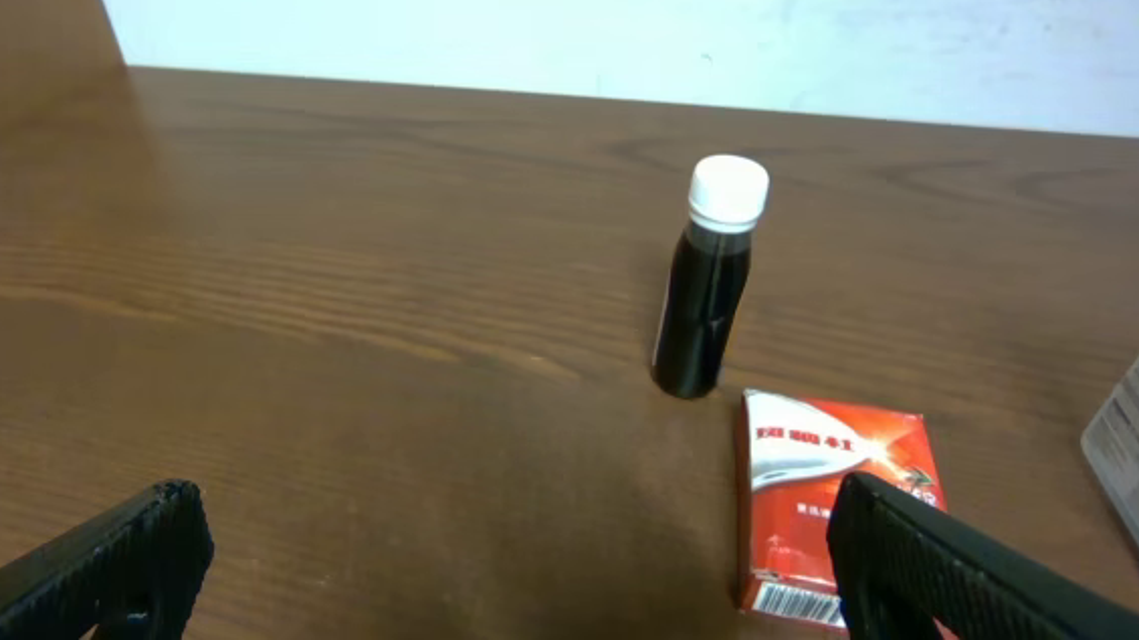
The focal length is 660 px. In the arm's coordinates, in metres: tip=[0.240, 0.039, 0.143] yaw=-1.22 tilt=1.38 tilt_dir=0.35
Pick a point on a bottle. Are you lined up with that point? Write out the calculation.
Bottle: at (730, 178)
Spot straight below the gripper: below the picture
Offset right in the picture ≈ 0.088 m
Offset up in the picture ≈ 0.170 m
Picture right, in the arm's axes = (cos(yaw), sin(yaw)) = (cos(-1.22), sin(-1.22)) = (0.344, -0.939)
Picture up, in the arm's axes = (-sin(yaw), cos(yaw)) = (0.939, 0.344)
Move = offset right × picture right + offset up × picture up = 0.088 × (0.344, -0.939) + 0.170 × (0.939, 0.344) = (0.190, -0.024) m
Target = tip + move = (0.240, 0.039) + (0.190, -0.024) = (0.430, 0.015) m
Length of the move = √(0.190² + (-0.024)²) = 0.192 m
Lined up (within 0.02 m)? 0.192 ≥ 0.02, so no
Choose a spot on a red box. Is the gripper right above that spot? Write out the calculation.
Red box: at (810, 439)
Spot straight below the gripper: below the picture
Offset right in the picture ≈ 0.123 m
Offset up in the picture ≈ 0.112 m
Picture right, in the arm's axes = (cos(yaw), sin(yaw)) = (cos(-1.22), sin(-1.22)) = (0.344, -0.939)
Picture up, in the arm's axes = (-sin(yaw), cos(yaw)) = (0.939, 0.344)
Move = offset right × picture right + offset up × picture up = 0.123 × (0.344, -0.939) + 0.112 × (0.939, 0.344) = (0.147, -0.077) m
Target = tip + move = (0.240, 0.039) + (0.147, -0.077) = (0.387, -0.038) m
Length of the move = √(0.147² + (-0.077)²) = 0.166 m
Lined up (within 0.02 m)? 0.166 ≥ 0.02, so no
